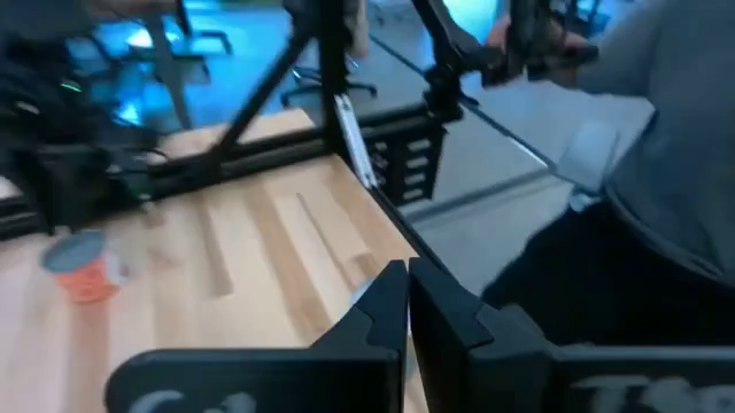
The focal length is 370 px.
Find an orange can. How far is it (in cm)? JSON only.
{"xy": [83, 264], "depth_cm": 40.4}
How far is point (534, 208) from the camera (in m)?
1.835
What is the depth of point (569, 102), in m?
2.713
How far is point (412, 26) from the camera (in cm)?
386.8
